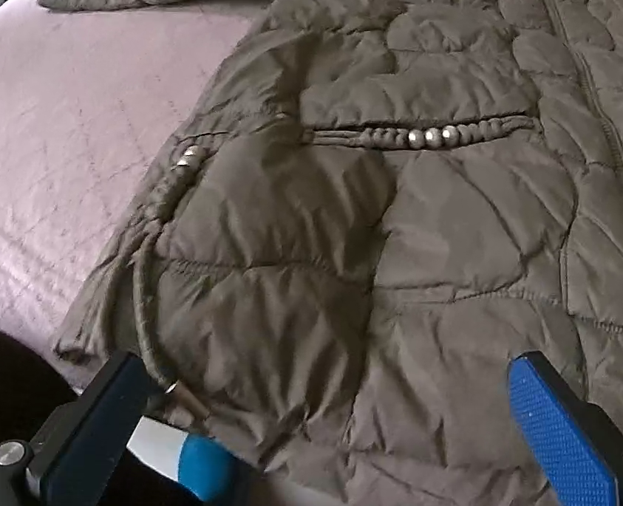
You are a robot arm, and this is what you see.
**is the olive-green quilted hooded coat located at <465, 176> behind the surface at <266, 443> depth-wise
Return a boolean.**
true

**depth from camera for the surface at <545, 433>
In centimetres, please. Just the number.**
8.6

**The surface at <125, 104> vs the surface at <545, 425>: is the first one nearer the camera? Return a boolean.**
false

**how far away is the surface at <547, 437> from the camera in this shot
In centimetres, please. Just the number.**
8.4

